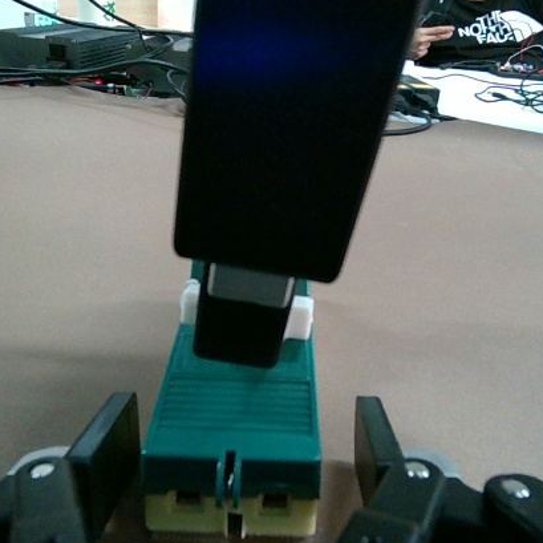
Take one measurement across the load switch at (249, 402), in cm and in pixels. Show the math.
Physical size ≈ 4.2 cm
Endpoints: (158, 396), (317, 408)
Apparent size = √((317 − 158)² + (408 − 396)²) = 159 px
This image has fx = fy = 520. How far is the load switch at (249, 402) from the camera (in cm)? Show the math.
Distance from the camera = focal length × physical size / apparent size = 520 × 4.2 / 159 = 13.7 cm
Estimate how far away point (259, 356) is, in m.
0.134
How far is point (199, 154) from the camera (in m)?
0.097
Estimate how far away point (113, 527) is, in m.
0.132
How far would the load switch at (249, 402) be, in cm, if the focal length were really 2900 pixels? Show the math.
Distance from the camera = focal length × physical size / apparent size = 2900 × 4.2 / 159 = 76.6 cm
